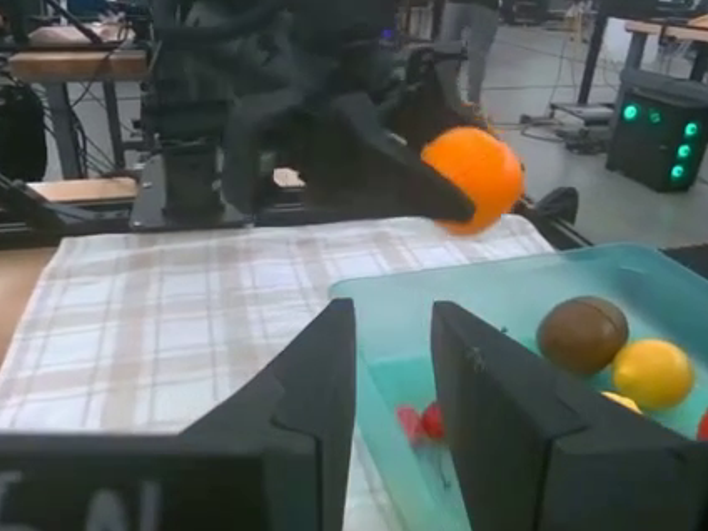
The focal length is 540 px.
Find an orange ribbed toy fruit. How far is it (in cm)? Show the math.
Position in the image: (471, 157)
Edge pixels: (463, 127), (488, 226)
Apparent size = √((488 − 463)² + (226 − 127)²) = 102 px
Actual size ≈ 5.0 cm
Distance from the camera = focal length × actual size / apparent size = 540 × 5.0 / 102 = 26.5 cm
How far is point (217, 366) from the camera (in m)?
0.377
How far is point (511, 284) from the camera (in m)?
0.395
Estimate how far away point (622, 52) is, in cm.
411.9
